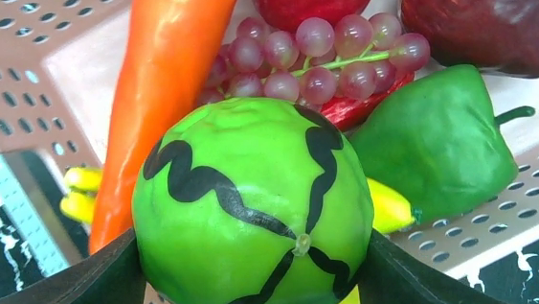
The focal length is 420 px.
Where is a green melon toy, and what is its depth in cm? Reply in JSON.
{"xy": [254, 211], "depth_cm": 9.7}
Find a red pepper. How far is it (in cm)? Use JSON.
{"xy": [347, 111], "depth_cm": 21.3}
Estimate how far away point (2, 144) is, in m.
0.183
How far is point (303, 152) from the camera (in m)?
0.105
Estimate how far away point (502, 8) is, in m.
0.178
